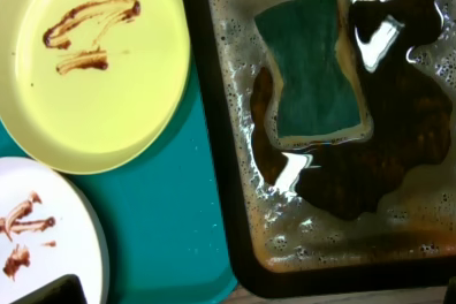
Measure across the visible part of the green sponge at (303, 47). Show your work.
Actual span ≈ 8.5 cm
Edges: (294, 0), (321, 135)
Span in the image = sqrt((321 - 294)^2 + (135 - 0)^2) = 138 px
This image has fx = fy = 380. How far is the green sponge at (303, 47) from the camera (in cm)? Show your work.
Depth = focal length * actual span / span in the image = 380 * 8.5 / 138 = 23.4 cm
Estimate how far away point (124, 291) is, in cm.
30.8
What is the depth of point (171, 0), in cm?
28.0
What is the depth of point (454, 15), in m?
0.229
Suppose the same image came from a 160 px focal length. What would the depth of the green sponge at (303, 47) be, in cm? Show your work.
Depth = focal length * actual span / span in the image = 160 * 8.5 / 138 = 9.9 cm
